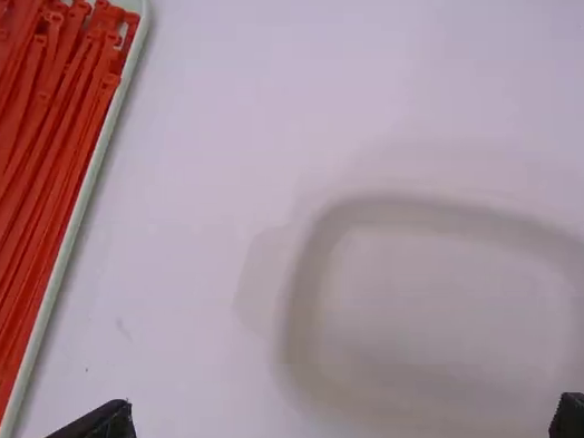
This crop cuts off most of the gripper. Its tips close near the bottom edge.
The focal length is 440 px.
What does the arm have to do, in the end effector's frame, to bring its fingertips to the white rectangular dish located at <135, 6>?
159 millimeters left, 104 millimeters up and 307 millimeters forward
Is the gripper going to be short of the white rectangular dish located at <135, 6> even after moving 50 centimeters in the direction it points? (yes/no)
no
